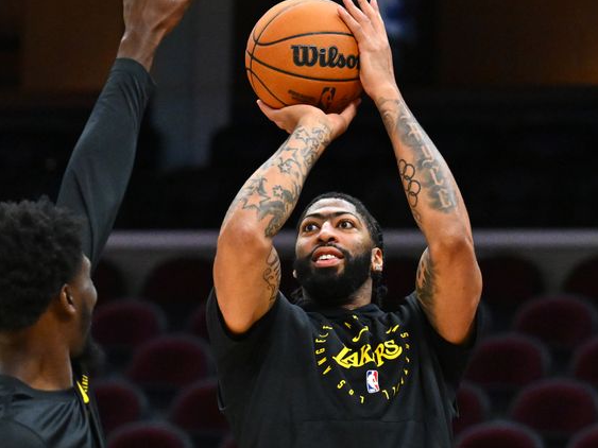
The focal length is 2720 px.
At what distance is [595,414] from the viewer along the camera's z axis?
11.0 meters

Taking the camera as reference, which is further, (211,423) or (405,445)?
(211,423)

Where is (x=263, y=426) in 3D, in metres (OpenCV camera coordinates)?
(-0.07, 0.39, 5.23)

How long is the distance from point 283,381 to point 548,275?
28.3 feet

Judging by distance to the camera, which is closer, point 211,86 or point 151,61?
point 151,61

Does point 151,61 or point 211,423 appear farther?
point 211,423

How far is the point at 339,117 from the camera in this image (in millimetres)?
5844

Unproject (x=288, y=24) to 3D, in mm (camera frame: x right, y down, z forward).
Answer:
(-23, -438, 5983)

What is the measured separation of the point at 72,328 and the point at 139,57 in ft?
3.88

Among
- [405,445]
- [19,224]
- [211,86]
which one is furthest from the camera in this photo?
[211,86]

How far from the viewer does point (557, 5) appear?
20.0 metres

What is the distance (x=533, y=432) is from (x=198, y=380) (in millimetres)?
1980

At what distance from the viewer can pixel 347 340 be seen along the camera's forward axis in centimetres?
545

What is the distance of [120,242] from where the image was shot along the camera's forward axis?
48.7 ft

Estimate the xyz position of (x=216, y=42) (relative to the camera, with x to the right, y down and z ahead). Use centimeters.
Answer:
(-55, -119, 1794)

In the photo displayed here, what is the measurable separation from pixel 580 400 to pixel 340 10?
542cm

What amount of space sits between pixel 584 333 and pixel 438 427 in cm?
706

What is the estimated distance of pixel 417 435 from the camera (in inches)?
206

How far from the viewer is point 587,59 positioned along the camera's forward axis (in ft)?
64.3

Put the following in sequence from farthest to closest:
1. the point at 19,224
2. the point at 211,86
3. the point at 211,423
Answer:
1. the point at 211,86
2. the point at 211,423
3. the point at 19,224

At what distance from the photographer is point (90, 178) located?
200 inches

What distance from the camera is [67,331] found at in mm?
4423

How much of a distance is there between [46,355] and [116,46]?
55.2ft
